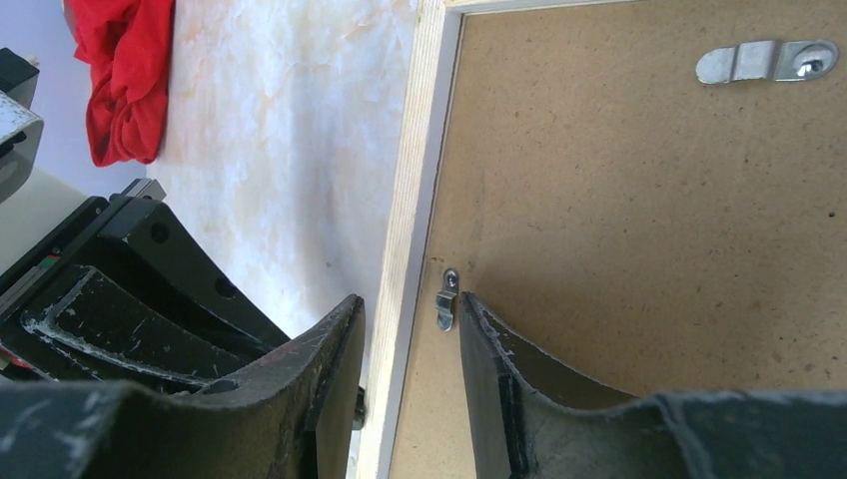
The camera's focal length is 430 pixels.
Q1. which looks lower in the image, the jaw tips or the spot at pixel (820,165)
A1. The jaw tips

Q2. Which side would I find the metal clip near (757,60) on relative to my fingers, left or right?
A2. Right

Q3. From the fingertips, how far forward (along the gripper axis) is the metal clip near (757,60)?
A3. 7 millimetres

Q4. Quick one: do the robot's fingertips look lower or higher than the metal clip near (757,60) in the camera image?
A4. Lower

